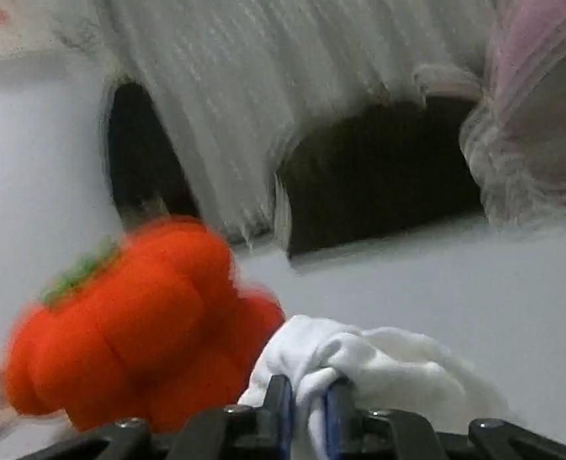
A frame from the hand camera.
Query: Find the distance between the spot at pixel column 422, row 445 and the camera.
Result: Looks like 8.1 cm.
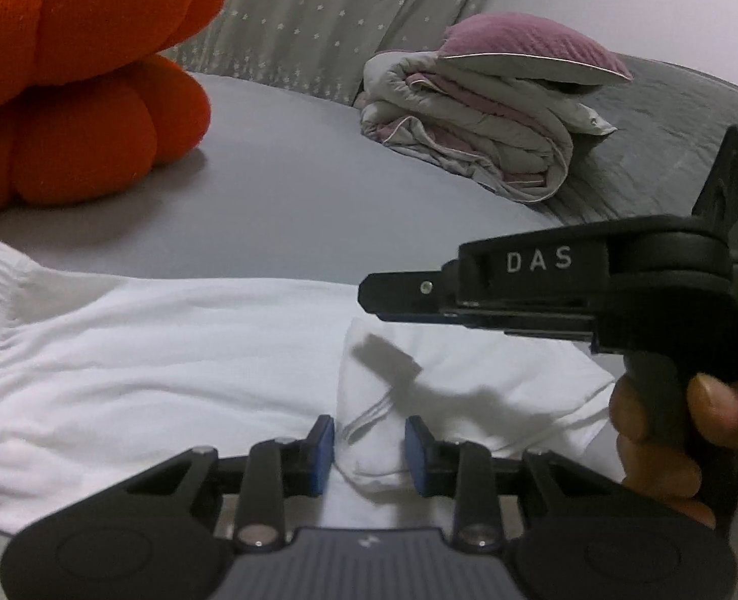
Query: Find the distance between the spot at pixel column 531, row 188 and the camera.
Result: Looks like 80.9 cm.
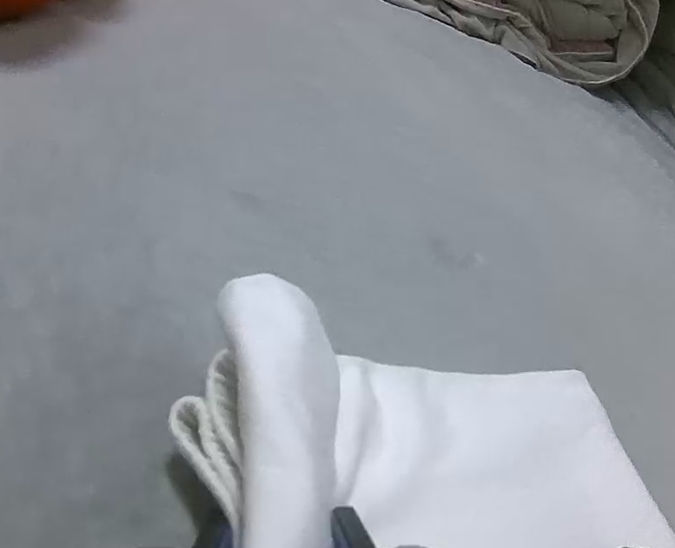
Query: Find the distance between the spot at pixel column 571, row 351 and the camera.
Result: Looks like 27.9 cm.
